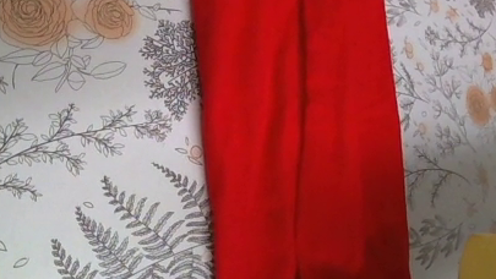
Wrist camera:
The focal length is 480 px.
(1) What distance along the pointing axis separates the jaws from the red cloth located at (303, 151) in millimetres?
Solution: roughly 189 millimetres
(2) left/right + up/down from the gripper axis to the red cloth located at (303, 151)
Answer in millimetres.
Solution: 55 millimetres to the right; 101 millimetres down
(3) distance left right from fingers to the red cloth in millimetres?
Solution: 55 millimetres to the right
